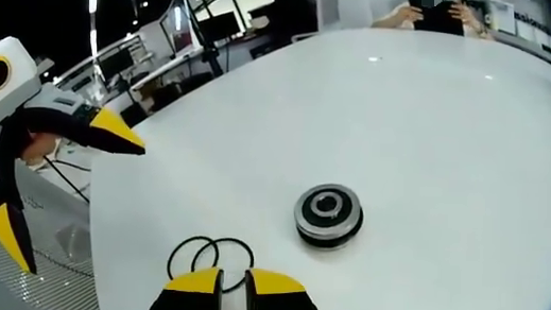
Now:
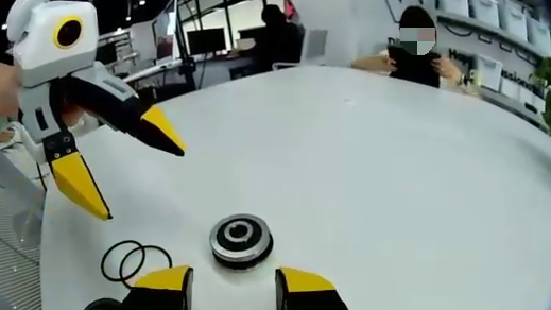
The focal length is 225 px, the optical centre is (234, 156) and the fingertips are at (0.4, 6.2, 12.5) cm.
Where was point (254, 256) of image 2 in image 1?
[345, 231]
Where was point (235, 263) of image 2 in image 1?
[324, 241]
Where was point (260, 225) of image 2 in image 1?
[349, 196]
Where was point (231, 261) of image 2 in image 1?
[321, 239]
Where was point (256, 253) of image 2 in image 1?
[347, 227]
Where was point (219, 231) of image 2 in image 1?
[304, 206]
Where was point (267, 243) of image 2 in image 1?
[357, 216]
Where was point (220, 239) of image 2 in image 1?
[306, 215]
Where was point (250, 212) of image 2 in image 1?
[334, 182]
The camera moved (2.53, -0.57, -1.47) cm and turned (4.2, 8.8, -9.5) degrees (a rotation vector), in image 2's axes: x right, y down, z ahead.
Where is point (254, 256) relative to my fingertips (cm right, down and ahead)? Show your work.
In image 1: (345, 231)
Lens distortion: too large to triangulate
Depth ≈ 13.4 cm
Right of the camera ≈ 1.3 cm
Down from the camera ≈ 6.4 cm
From the fingertips = (right, down, depth) − fingertips = (1.3, 6.4, 13.4) − (0.4, 6.2, 12.5) = (0.9, 0.2, 0.9) cm
Would closing now pinch that exact spot? maybe
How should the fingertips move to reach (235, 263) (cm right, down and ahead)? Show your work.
In image 1: (324, 241)
Lens distortion: too large to triangulate
Depth ≈ 13.7 cm
Right of the camera ≈ 0.0 cm
Down from the camera ≈ 7.1 cm
From the fingertips = (right, down, depth) − fingertips = (0.0, 7.1, 13.7) − (0.4, 6.2, 12.5) = (-0.4, 0.9, 1.2) cm
Would closing now pinch that exact spot? maybe
